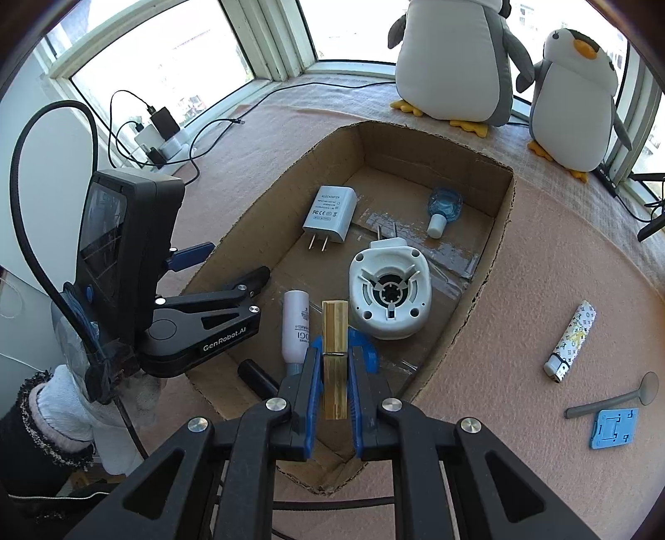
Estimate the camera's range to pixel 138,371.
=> Maybe 10.3 centimetres.
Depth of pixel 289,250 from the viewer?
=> The depth is 24.0 centimetres.
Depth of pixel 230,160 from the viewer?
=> Maybe 34.6 centimetres.
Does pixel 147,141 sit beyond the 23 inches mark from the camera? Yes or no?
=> no
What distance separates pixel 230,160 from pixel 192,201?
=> About 8.9 centimetres.
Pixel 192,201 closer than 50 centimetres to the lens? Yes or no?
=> yes
